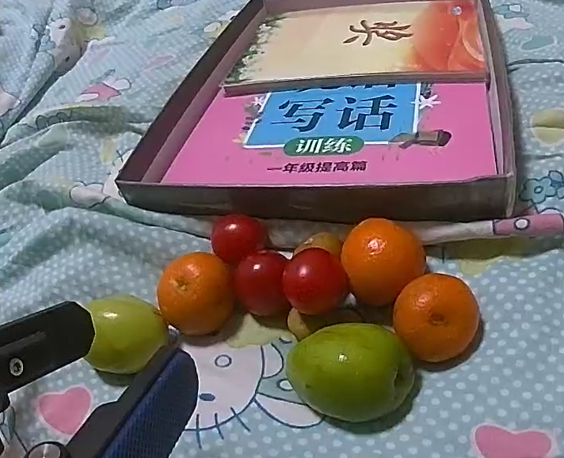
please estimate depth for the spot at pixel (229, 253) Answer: It's roughly 0.250 meters from the lens.
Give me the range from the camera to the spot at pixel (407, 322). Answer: 0.198 meters, roughly.
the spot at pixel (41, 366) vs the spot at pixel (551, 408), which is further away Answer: That's the spot at pixel (551, 408).
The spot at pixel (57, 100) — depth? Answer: The spot at pixel (57, 100) sits about 0.458 meters away.
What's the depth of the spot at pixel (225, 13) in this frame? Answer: Estimated at 0.503 meters.
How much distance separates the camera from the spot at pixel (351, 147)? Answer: The depth is 0.297 meters.
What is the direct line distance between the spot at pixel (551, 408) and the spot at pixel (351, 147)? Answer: Roughly 0.193 meters.
